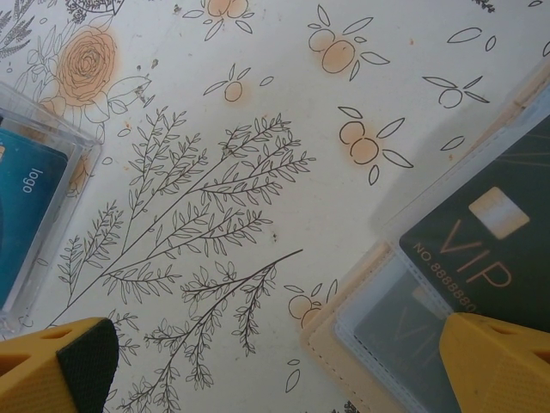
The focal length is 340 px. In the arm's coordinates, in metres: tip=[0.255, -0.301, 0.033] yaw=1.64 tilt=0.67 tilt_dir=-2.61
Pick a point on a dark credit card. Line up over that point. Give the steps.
Dark credit card: pixel (490, 225)
Spot straight below the gripper: (304, 316)
Offset right in the image ≈ 0.056 m
Offset up in the image ≈ 0.028 m
Image right, in the arm's axes = (cos(yaw), sin(yaw)) = (cos(1.64), sin(1.64)) = (-0.069, 0.998)
Image up, in the arm's axes = (-sin(yaw), cos(yaw)) = (-0.998, -0.069)
Move = offset right * image right + offset up * image up = 0.056 * (-0.069, 0.998) + 0.028 * (-0.998, -0.069) = (-0.032, 0.054) m
Target = tip + move = (0.255, -0.301) + (-0.032, 0.054) = (0.223, -0.247) m
Distance to move = sqrt((-0.032)^2 + 0.054^2) = 0.063 m
Lined up before the move (within 0.02 m)? 0.063 >= 0.02, so no
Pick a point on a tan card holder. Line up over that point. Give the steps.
Tan card holder: pixel (371, 288)
Spot straight below the gripper: (304, 316)
Offset right in the image ≈ 0.024 m
Offset up in the image ≈ 0.010 m
Image right, in the arm's axes = (cos(yaw), sin(yaw)) = (cos(1.64), sin(1.64)) = (-0.069, 0.998)
Image up, in the arm's axes = (-sin(yaw), cos(yaw)) = (-0.998, -0.069)
Move = offset right * image right + offset up * image up = 0.024 * (-0.069, 0.998) + 0.010 * (-0.998, -0.069) = (-0.012, 0.023) m
Target = tip + move = (0.255, -0.301) + (-0.012, 0.023) = (0.243, -0.278) m
Distance to move = sqrt((-0.012)^2 + 0.023^2) = 0.026 m
Lined up before the move (within 0.02 m)? 0.026 >= 0.02, so no
